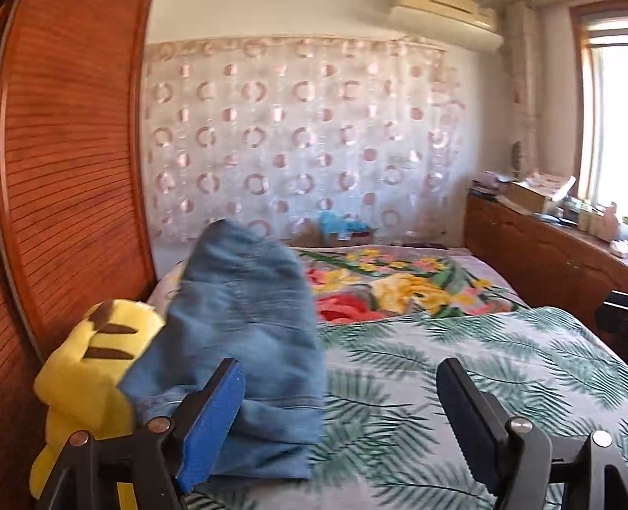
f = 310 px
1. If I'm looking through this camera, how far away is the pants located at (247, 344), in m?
0.26
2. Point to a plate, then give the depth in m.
Plate not visible
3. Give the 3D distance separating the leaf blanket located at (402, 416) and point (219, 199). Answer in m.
1.84
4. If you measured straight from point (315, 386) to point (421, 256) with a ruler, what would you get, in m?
1.21
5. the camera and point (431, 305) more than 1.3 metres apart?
Nope
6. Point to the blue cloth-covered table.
No blue cloth-covered table in this image
